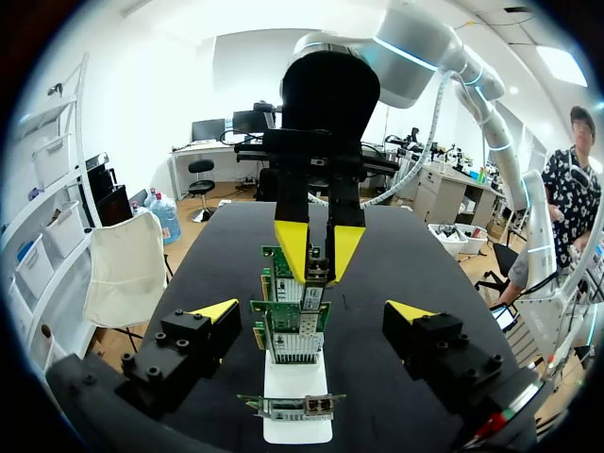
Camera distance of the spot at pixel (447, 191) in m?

1.59 m.

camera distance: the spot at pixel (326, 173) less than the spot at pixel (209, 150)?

Yes.

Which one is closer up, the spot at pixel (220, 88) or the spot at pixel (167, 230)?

The spot at pixel (167, 230).

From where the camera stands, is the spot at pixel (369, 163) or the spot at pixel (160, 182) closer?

The spot at pixel (369, 163).

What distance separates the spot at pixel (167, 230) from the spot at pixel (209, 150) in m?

1.15 m.

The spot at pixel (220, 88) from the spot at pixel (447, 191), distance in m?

3.30 m.

